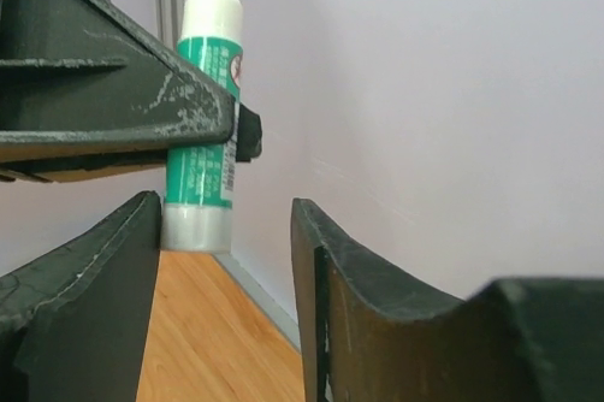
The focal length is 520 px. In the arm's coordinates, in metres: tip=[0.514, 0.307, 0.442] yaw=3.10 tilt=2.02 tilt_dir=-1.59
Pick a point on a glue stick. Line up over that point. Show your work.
Glue stick: pixel (202, 176)
Spot straight below the gripper: (224, 205)
Gap right in the image ≈ -0.006 m
Gap up in the image ≈ -0.008 m, after correcting for the viewing angle (in raw pixels, the point is above the landing spot)
Image right, in the arm's axes = (cos(yaw), sin(yaw)) = (cos(3.10), sin(3.10)) = (-0.999, 0.042)
Image up, in the arm's axes = (-sin(yaw), cos(yaw)) = (-0.042, -0.999)
Move = gap right × image right + gap up × image up = -0.006 × (-0.999, 0.042) + (-0.008) × (-0.042, -0.999) = (0.006, 0.008) m
Goal = tip + move = (0.514, 0.307) + (0.006, 0.008) = (0.520, 0.315) m
Length of the move = √(0.006² + 0.008²) = 0.010 m
Lined up before the move (within 0.02 m)? 0.010 < 0.02, so yes
